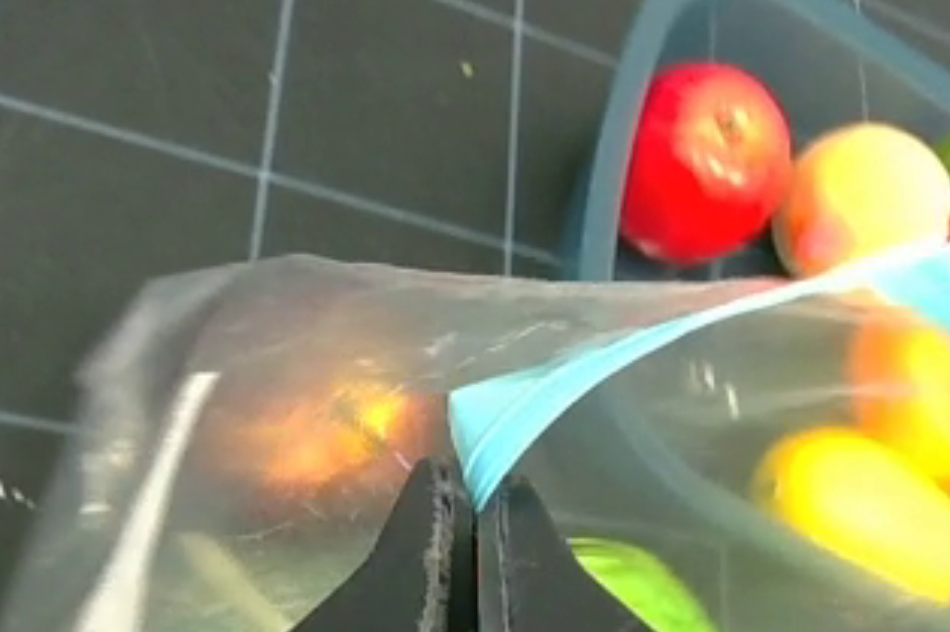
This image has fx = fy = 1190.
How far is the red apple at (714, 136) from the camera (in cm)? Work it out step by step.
Actual span ~ 7.8 cm
Opposite edges: (694, 260), (726, 66)
Span in the image = sqrt((726 - 694)**2 + (260 - 66)**2) = 197 px
Distance from the camera = focal length * actual span / span in the image = 1190 * 7.8 / 197 = 47.1 cm
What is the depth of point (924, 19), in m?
0.685
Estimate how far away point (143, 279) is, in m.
0.401
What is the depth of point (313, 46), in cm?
46.4
